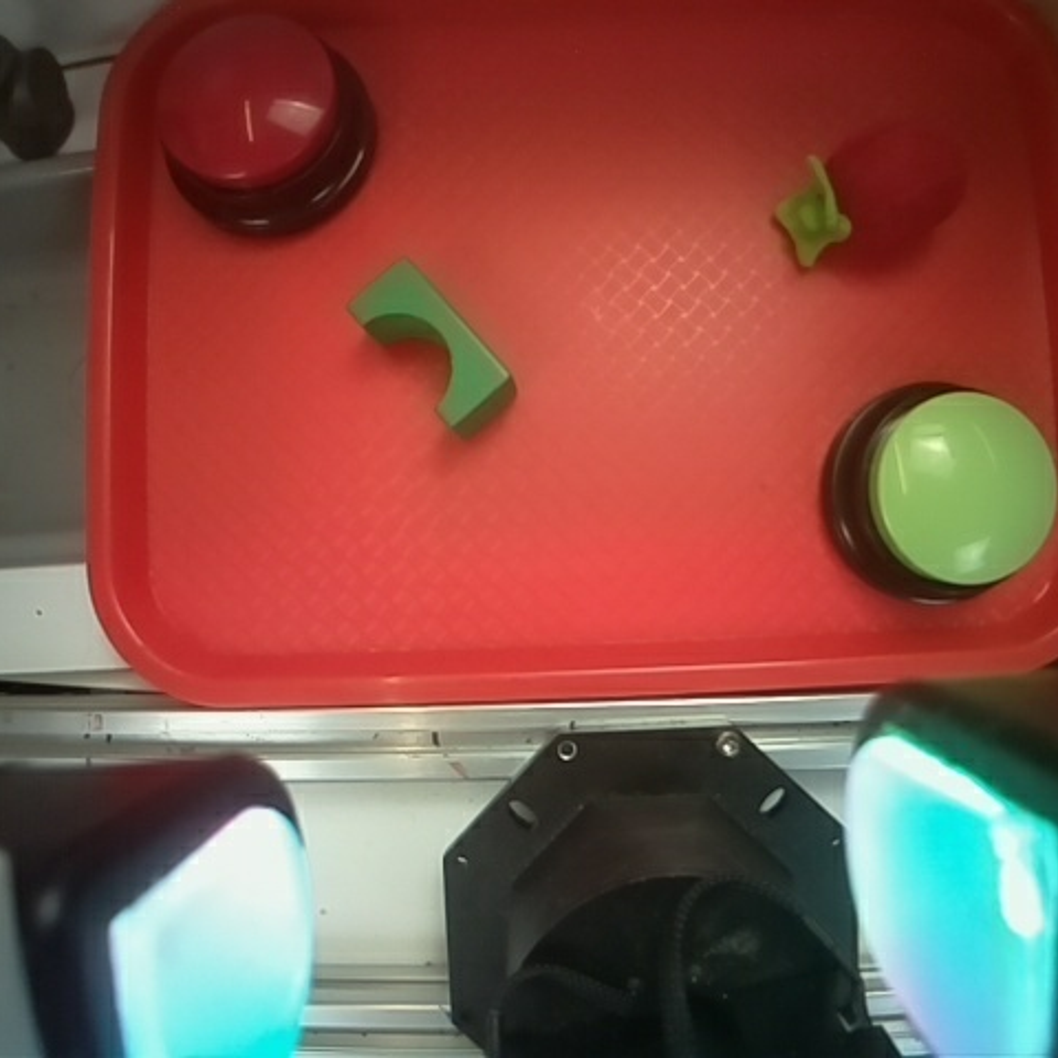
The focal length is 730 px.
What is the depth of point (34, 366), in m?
0.306
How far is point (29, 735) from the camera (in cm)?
29.8
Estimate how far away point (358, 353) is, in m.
0.297
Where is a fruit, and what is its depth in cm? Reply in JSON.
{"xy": [887, 186], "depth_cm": 27.3}
